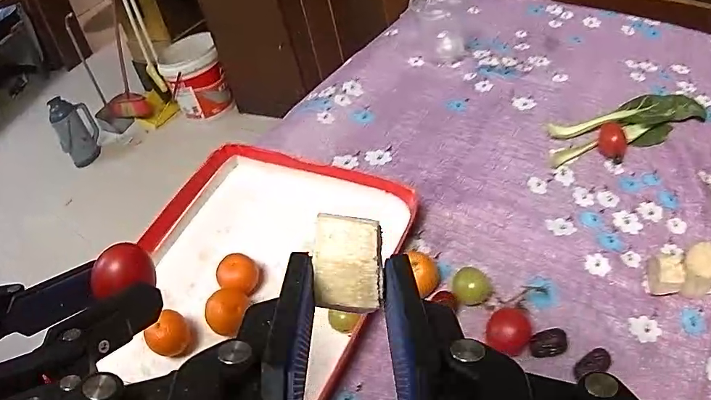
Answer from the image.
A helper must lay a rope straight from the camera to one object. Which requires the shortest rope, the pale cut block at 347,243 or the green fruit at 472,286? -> the pale cut block
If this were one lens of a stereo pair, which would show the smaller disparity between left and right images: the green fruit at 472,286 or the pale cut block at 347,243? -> the green fruit
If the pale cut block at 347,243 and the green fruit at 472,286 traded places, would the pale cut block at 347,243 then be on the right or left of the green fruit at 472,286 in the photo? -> right
